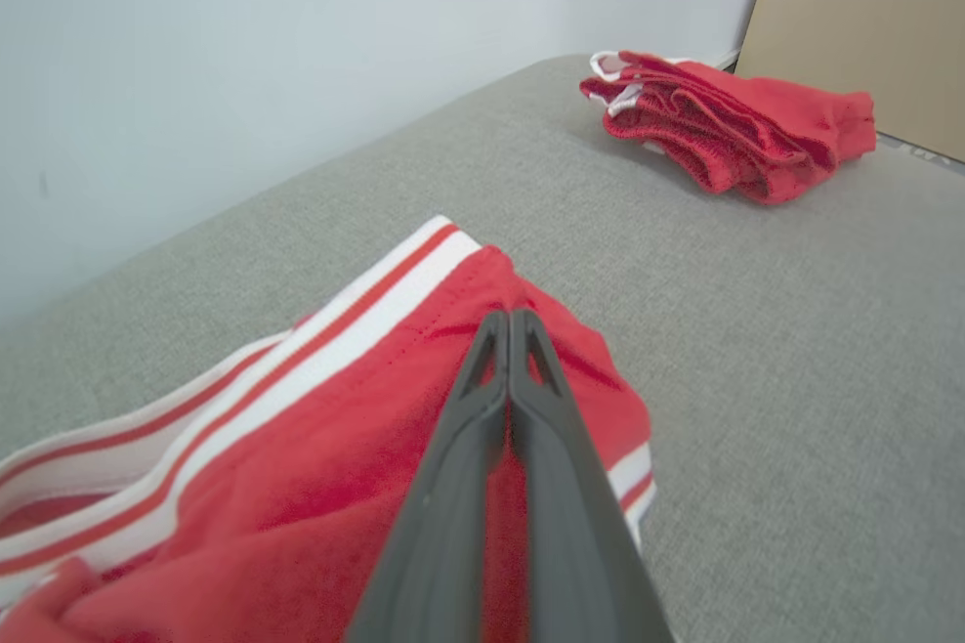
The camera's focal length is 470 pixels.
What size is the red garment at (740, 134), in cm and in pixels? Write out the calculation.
Actual size ≈ 16.7 cm
Opposite edges: (606, 110), (859, 156)
Apparent size = √((859 − 606)² + (156 − 110)²) = 257 px
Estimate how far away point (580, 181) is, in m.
0.29
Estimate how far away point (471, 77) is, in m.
0.57
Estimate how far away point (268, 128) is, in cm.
42.8
